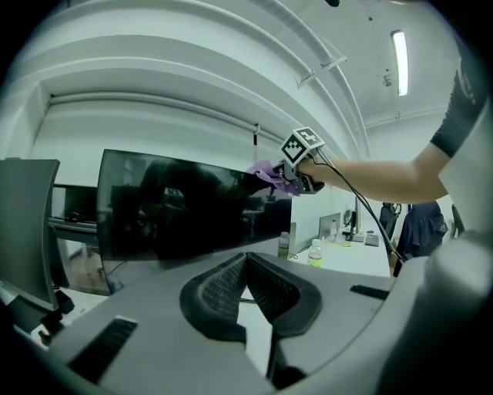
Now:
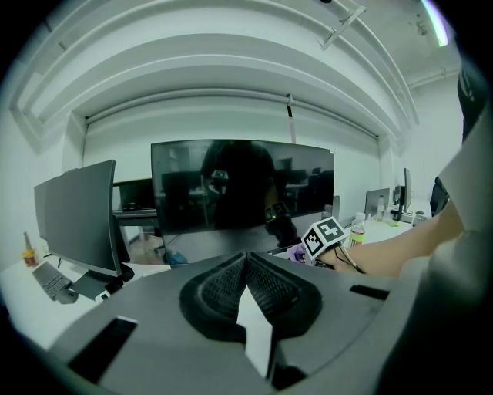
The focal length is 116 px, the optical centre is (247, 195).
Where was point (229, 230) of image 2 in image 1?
[182, 257]
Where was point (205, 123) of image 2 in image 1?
[170, 136]
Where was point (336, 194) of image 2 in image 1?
[293, 221]
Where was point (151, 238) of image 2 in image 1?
[94, 256]
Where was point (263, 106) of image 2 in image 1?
[231, 131]
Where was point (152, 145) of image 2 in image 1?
[106, 151]
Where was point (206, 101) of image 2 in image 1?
[177, 114]
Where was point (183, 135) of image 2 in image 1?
[144, 146]
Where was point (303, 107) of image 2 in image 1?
[268, 138]
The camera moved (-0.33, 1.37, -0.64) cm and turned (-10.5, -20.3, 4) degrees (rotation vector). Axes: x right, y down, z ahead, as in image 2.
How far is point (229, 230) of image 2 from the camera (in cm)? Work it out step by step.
Match in image 1: (182, 257)
Lens distortion: too large to triangulate
Depth ≈ 34.0 cm
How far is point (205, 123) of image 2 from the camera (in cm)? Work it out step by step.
Match in image 1: (170, 136)
Lens distortion: too large to triangulate
Depth ≈ 67.1 cm
